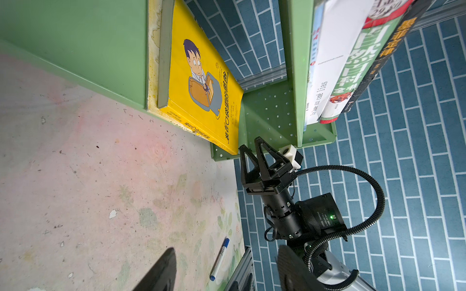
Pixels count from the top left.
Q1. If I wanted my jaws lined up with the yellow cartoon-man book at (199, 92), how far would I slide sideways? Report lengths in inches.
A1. left 1.5 in

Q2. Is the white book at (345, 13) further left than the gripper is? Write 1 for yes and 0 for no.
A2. 0

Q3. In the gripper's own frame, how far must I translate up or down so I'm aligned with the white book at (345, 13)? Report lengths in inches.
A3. up 4.5 in

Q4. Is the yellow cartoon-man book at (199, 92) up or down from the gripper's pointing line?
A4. up

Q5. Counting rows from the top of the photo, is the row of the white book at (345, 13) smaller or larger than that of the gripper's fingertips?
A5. smaller

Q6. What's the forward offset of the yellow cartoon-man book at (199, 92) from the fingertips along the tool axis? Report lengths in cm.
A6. 19.7 cm

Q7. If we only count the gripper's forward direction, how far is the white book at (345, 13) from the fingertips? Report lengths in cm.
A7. 5.6 cm

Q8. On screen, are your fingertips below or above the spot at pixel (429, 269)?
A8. above

